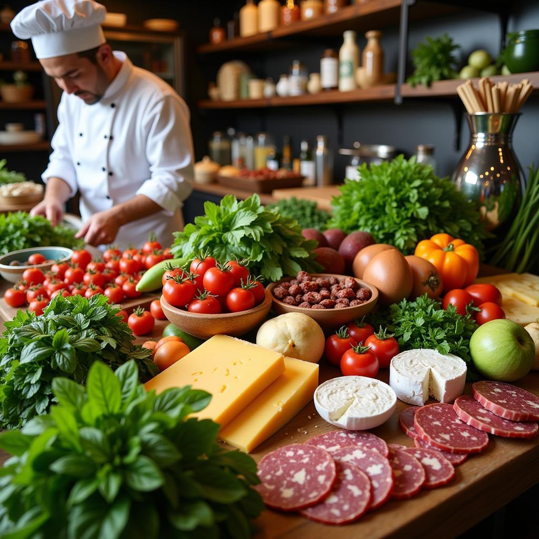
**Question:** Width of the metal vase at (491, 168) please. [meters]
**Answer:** 0.129 m.

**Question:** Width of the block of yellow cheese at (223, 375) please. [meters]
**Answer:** 0.120 m.

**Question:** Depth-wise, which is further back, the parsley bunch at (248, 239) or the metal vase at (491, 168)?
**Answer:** The metal vase.

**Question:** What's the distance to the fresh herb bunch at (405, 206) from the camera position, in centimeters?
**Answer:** 144.7 cm.

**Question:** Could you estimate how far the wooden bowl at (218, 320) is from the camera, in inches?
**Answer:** 44.0 in.

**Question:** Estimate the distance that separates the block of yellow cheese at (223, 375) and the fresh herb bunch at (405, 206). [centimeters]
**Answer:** 57.2 cm.

